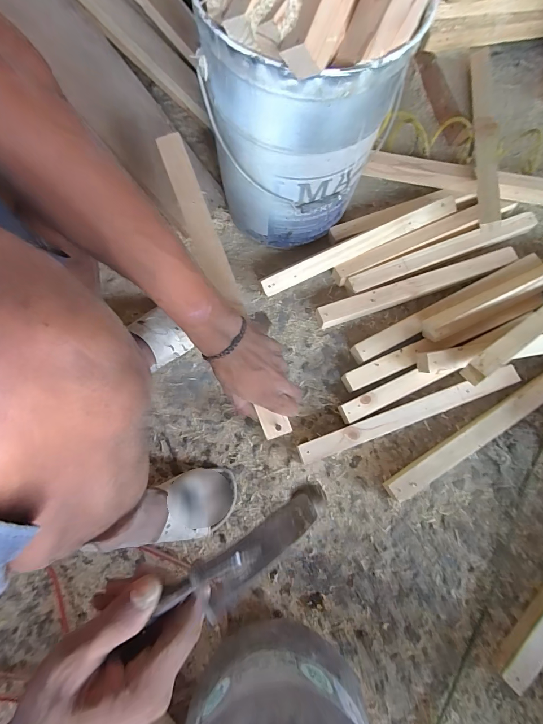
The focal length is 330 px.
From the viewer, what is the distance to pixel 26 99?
20.3 cm

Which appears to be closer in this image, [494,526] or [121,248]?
[121,248]

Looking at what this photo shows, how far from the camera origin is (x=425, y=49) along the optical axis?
787mm

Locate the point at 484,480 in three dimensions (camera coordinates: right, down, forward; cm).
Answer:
(39.0, 21.7, 60.4)

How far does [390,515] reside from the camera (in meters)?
0.590

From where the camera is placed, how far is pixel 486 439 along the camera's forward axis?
0.586m

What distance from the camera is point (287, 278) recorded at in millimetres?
661

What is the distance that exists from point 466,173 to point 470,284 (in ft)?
0.806

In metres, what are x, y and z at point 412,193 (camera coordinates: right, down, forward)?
(0.325, -0.386, 0.757)

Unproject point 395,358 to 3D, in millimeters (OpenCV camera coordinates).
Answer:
(238, -7, 629)

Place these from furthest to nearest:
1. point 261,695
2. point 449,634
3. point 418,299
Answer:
point 418,299 → point 449,634 → point 261,695

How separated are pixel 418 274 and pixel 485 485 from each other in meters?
0.423

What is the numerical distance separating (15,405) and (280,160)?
1.639ft

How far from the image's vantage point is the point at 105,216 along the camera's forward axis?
24.7cm

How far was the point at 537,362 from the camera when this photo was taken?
2.185 ft

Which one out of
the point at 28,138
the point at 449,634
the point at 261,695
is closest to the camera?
the point at 28,138

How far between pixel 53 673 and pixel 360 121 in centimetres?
61.2

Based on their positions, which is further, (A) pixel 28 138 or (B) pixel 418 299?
(B) pixel 418 299

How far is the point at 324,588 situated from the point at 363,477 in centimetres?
19.4

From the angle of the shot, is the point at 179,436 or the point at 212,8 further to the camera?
the point at 179,436

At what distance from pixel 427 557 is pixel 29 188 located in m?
0.716

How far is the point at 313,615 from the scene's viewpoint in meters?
0.547

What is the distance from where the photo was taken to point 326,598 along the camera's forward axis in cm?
55.3
